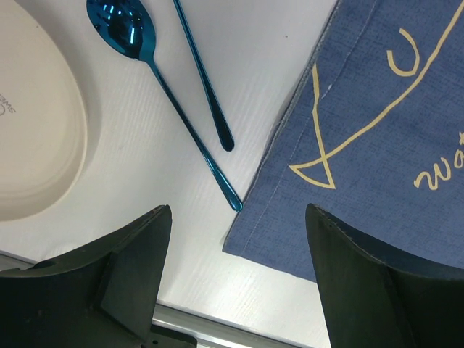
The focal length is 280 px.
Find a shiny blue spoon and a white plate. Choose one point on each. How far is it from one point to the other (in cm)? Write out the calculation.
Shiny blue spoon: pixel (123, 22), depth ≈ 19.8 cm
White plate: pixel (42, 110), depth ≈ 24.0 cm
Difference across the image ≈ 10.1 cm
Depth difference = 24.0 - 19.8 = 4.2 cm
Distance = √(difference across the image² + depth difference²) = √(10.1² + 4.2²) = 10.9 cm
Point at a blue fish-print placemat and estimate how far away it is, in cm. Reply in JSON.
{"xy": [367, 148], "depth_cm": 25.2}
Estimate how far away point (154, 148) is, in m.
0.254
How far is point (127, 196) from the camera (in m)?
0.273
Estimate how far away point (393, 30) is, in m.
0.215
